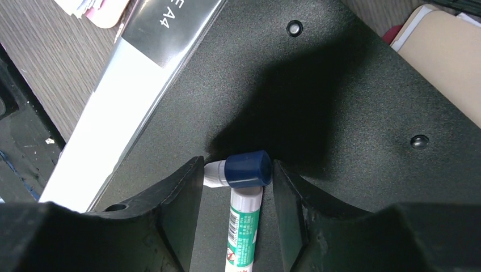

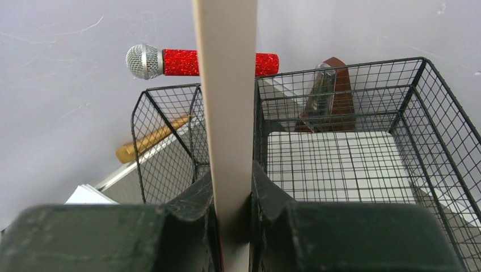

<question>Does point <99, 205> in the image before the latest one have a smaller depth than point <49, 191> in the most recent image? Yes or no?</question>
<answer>yes</answer>
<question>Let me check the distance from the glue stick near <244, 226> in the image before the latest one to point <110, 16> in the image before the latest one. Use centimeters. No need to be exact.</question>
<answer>16 centimeters</answer>
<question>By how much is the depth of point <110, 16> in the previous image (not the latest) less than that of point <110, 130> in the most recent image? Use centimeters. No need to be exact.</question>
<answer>45 centimeters</answer>
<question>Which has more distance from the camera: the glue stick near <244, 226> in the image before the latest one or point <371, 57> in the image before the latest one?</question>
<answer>the glue stick near <244, 226> in the image before the latest one</answer>
